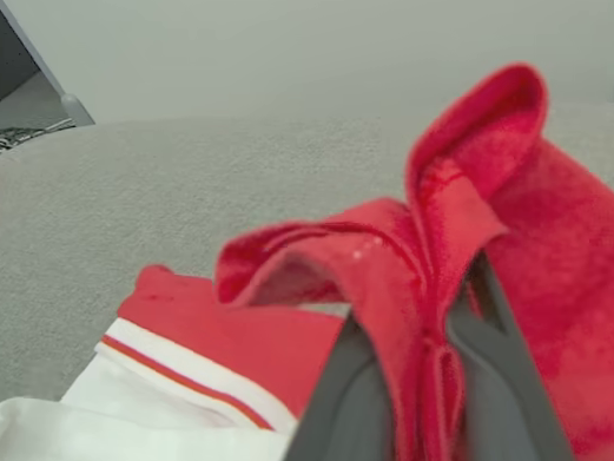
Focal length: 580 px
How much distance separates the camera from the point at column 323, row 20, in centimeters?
70.5
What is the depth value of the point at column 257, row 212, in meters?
0.336
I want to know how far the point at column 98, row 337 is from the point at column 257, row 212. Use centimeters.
10.0
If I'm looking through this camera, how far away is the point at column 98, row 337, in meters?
0.300
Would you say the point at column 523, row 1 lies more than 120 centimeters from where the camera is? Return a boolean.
false
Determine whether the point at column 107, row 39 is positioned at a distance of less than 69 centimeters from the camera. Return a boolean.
false
